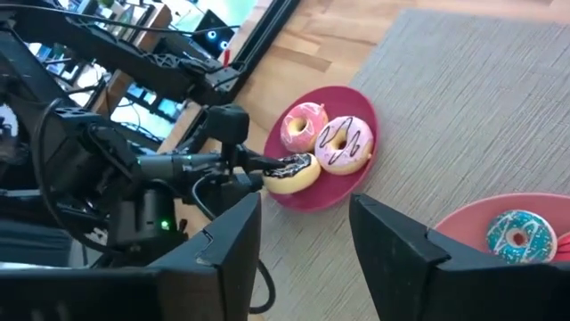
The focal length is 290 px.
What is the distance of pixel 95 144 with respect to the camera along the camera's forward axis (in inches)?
11.32

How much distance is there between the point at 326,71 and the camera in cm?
50.4

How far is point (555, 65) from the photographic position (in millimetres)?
294

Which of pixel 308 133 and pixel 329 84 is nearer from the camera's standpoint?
pixel 308 133

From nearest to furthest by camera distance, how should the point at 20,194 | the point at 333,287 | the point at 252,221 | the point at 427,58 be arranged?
the point at 252,221 < the point at 333,287 < the point at 427,58 < the point at 20,194

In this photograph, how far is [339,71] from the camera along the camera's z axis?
19.03 inches

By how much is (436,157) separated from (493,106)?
0.261 ft

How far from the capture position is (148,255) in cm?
28.5

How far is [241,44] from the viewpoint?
70.9 cm

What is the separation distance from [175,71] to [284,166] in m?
0.303

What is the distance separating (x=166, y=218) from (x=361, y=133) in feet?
0.822

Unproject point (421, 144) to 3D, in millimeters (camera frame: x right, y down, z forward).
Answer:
(168, -19, 350)

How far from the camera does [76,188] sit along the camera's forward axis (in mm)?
297

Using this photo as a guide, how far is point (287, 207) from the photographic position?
0.445 meters

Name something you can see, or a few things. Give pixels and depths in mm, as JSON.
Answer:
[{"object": "blue donut", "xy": [517, 236], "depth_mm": 239}]

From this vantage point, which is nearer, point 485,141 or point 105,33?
point 485,141

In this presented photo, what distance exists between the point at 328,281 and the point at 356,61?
33.5 cm

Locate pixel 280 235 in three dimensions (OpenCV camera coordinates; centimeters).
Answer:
(-0.5, 11.2, 43.3)
